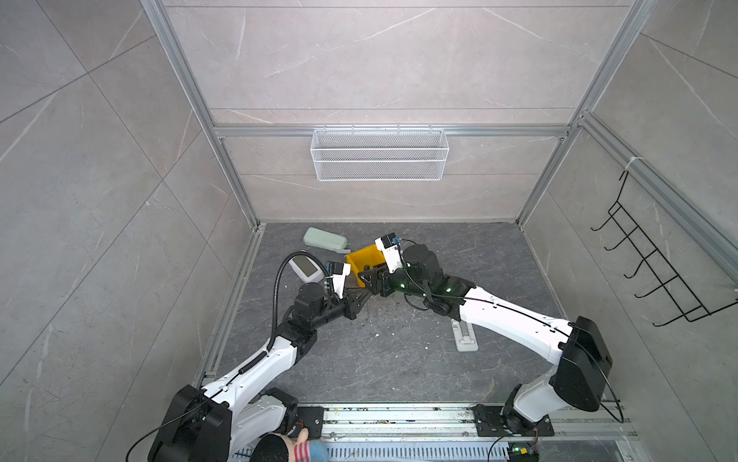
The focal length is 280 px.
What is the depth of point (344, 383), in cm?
81.6
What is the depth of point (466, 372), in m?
0.838
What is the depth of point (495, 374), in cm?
83.2
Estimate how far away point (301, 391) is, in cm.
80.2
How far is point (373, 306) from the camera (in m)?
0.976
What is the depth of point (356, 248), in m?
1.142
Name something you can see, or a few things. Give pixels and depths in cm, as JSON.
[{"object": "pale green pouch", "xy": [327, 240], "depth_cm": 113.1}]
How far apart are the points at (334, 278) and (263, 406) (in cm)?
31.4
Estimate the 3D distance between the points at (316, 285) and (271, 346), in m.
0.158
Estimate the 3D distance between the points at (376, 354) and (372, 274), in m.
0.328
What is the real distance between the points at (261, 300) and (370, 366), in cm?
45.1
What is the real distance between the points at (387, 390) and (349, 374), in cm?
12.0
